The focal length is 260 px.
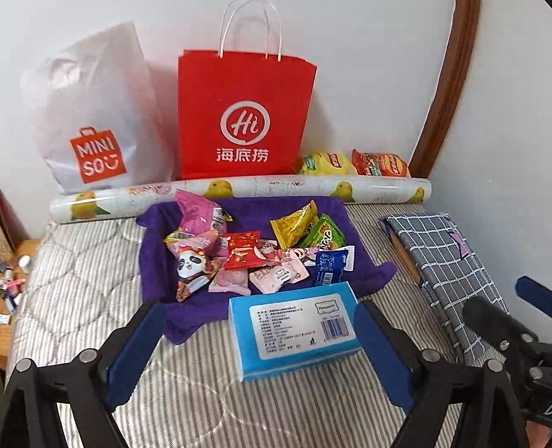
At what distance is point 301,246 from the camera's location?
1.391 ft

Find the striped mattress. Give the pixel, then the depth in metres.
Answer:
(221, 409), 0.228 metres

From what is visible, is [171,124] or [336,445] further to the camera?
[171,124]

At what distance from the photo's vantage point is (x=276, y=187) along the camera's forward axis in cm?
46.1

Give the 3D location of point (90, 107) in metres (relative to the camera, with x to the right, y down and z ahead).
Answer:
(-0.267, -0.175, 0.275)

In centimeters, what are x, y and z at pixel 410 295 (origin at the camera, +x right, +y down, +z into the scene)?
(23.8, 12.3, 39.4)

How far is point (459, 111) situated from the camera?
55.6 cm

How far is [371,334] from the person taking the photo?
0.306ft

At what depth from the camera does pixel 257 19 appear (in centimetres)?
38.2

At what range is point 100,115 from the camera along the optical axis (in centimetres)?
29.2

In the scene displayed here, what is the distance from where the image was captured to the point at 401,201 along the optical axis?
0.591 m

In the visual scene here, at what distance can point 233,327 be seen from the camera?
25.5 centimetres

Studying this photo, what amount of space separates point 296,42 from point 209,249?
44.4 centimetres

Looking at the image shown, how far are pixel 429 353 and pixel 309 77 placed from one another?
1.396 feet

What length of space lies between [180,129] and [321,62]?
1.107 feet

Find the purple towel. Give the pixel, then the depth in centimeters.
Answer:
(164, 271), 31.9 centimeters

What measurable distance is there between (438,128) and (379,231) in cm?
42.7

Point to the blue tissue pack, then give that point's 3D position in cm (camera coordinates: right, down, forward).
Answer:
(294, 330), at (2.1, 11.5, 26.0)

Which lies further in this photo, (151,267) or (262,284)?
(262,284)

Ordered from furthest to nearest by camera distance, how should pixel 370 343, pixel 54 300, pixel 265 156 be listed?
pixel 265 156 → pixel 54 300 → pixel 370 343
